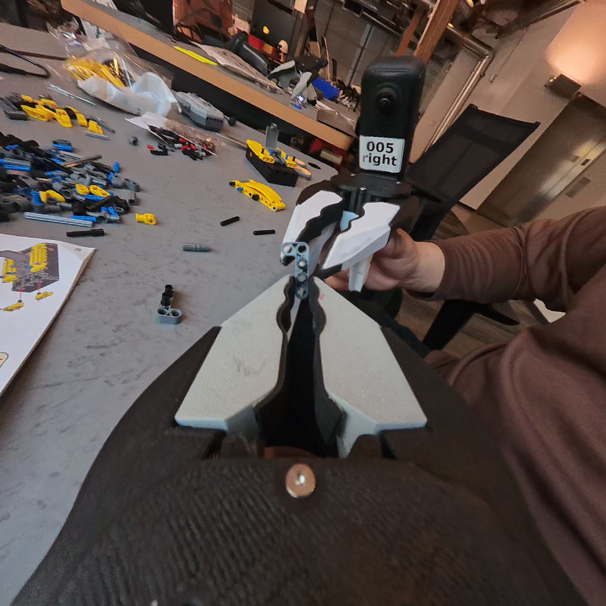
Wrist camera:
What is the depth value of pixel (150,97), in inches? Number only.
17.0

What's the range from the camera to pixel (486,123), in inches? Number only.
42.0

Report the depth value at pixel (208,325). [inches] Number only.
7.3

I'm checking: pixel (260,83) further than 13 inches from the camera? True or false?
true

